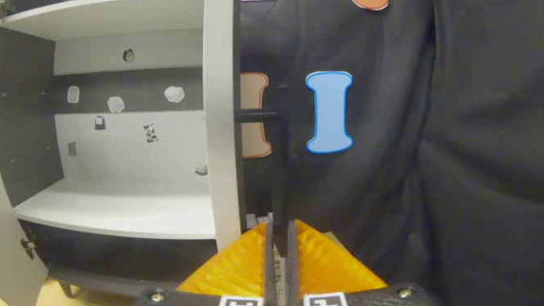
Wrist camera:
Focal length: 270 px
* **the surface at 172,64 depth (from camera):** 56.4 cm.
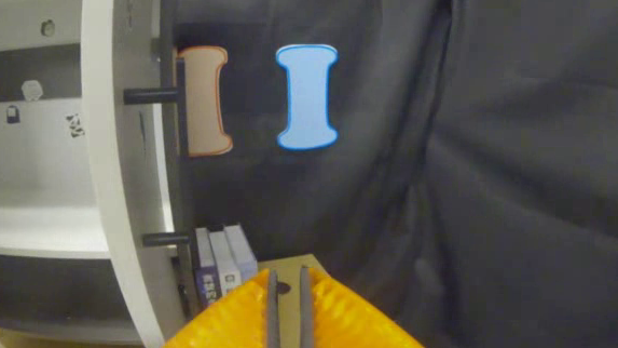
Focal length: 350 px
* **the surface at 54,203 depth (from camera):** 53.2 cm.
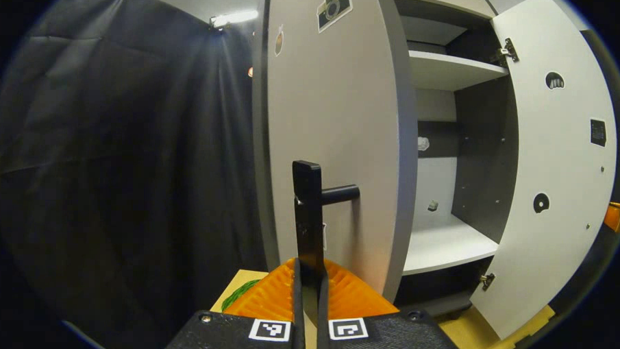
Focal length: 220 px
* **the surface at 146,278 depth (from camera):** 46.9 cm.
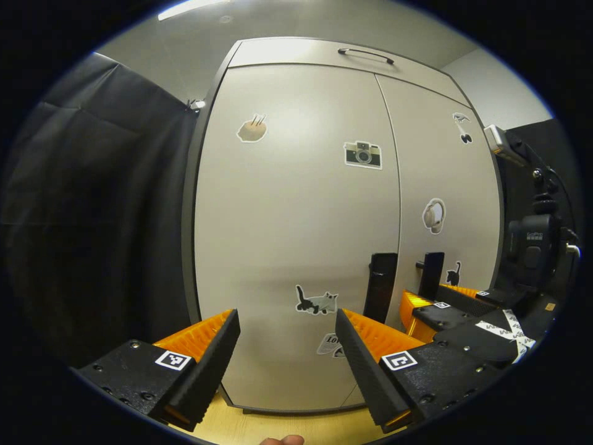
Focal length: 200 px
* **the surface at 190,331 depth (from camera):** 9.8 cm.
